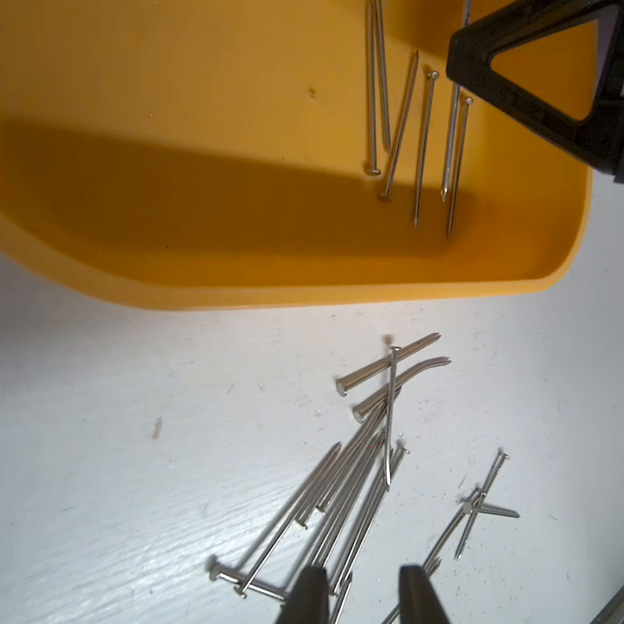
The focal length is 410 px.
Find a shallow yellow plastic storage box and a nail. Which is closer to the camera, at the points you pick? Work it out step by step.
Shallow yellow plastic storage box: pixel (137, 133), depth ≈ 14.1 cm
Nail: pixel (393, 158), depth ≈ 20.6 cm
Comparison: 14.1 < 20.6
Closer to the camera: shallow yellow plastic storage box
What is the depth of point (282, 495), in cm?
18.9
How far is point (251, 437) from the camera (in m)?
0.178
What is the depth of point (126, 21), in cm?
13.6
